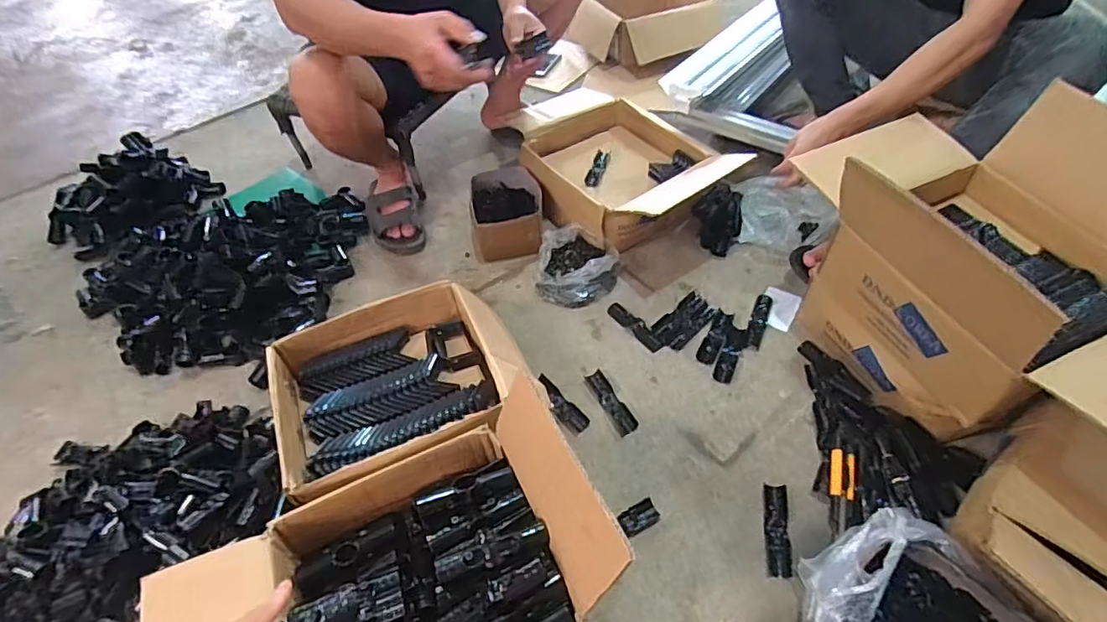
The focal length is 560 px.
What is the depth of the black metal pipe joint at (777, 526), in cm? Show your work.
Edges: (773, 485), (780, 578)
Real size ≈ 13.1 cm
Apparent size = √((780 − 773)² + (578 − 485)²) = 93 px
Distance from the camera = focal length × real size / apparent size = 560 × 13.1 / 93 = 78.9 cm
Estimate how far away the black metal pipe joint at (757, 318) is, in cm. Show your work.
Edges: (767, 294), (750, 348)
Real size ≈ 10.5 cm
Apparent size = √((767 − 750)² + (348 − 294)²) = 57 px
Distance from the camera = focal length × real size / apparent size = 560 × 10.5 / 57 = 103.2 cm
